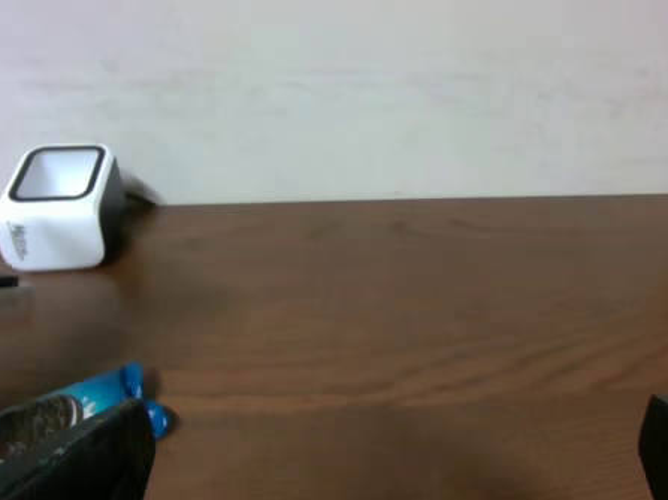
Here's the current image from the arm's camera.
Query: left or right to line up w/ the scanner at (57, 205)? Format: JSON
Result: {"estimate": "left"}
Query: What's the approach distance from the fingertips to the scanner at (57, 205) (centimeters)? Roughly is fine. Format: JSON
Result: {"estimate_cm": 33}
